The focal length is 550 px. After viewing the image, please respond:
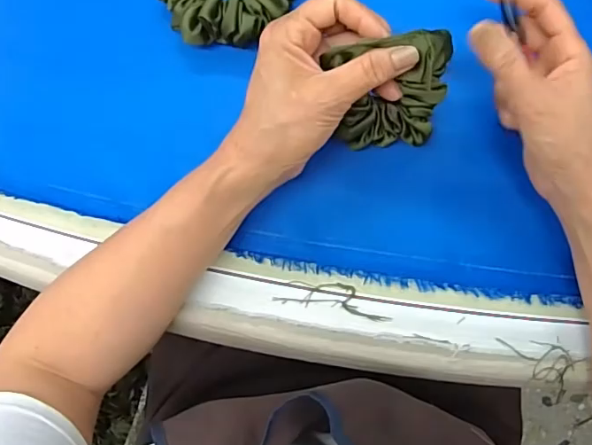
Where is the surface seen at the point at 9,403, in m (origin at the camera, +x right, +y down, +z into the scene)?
(-0.169, 0.114, 0.281)

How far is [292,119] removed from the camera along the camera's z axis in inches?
11.49

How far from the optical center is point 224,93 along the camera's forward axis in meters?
0.384

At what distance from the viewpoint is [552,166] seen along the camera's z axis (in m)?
0.283

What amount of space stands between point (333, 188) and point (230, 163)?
0.088 meters

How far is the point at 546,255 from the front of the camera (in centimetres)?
35.1

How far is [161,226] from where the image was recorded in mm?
318

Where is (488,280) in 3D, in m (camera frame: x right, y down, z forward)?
(0.129, 0.042, 0.354)

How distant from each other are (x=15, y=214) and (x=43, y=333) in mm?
117

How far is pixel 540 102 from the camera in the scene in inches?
10.67

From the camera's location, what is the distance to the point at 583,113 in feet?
0.893

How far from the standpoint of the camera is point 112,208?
0.383 m

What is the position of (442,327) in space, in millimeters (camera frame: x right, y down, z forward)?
(97, 73, 354)

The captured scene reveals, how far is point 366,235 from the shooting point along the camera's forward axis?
14.28 inches
